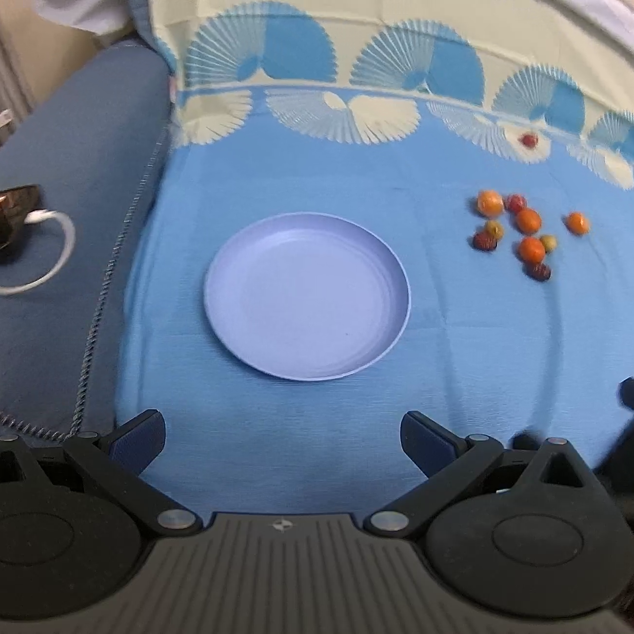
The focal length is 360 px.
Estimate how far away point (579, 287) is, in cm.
36.3
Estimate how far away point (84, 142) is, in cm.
31.5
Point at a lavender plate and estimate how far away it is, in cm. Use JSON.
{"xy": [306, 295], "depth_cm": 36.4}
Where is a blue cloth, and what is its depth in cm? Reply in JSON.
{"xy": [345, 415], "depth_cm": 30.6}
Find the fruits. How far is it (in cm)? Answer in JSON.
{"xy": [528, 220], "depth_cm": 39.5}
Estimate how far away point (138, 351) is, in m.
0.327
